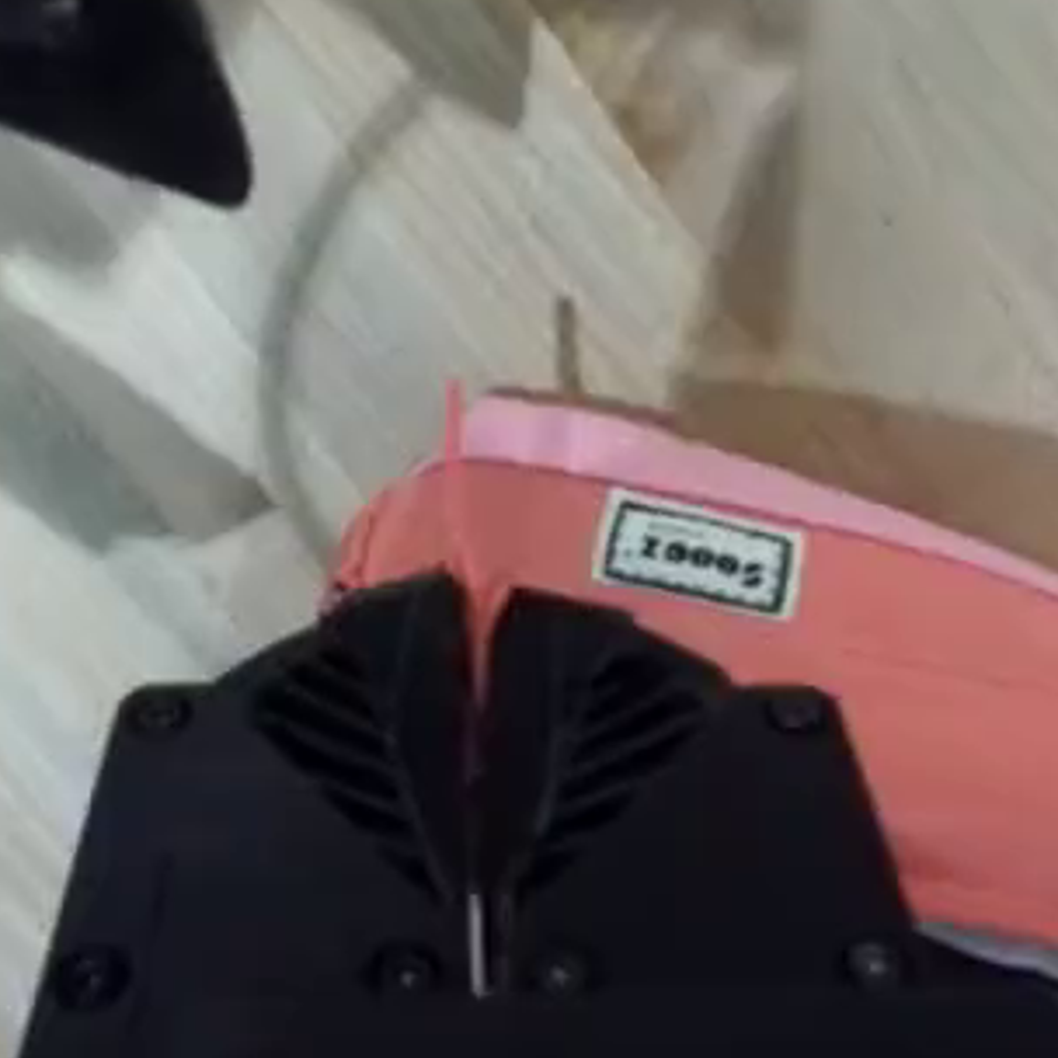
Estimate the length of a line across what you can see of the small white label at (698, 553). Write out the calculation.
Real size ≈ 3.4 cm
Endpoints: (605, 532), (792, 575)
Apparent size = sqrt((792 - 605)^2 + (575 - 532)^2) = 192 px
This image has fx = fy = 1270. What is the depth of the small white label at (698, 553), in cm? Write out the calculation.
Depth = focal length * real size / apparent size = 1270 * 3.4 / 192 = 22.5 cm
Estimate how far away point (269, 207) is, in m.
0.268
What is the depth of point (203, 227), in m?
0.273
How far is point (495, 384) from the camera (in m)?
0.270
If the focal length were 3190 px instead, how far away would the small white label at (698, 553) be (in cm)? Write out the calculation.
Depth = focal length * real size / apparent size = 3190 * 3.4 / 192 = 56.5 cm
